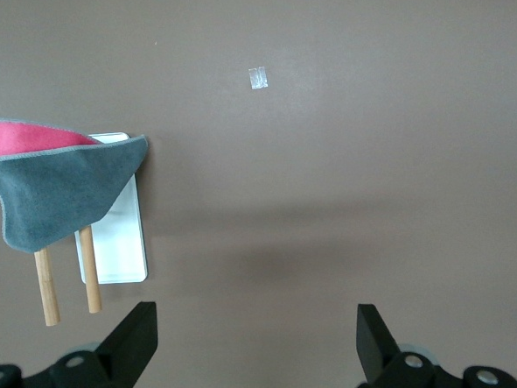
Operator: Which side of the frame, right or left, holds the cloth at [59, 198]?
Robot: left
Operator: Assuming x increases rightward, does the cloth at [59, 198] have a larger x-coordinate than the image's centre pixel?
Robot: no
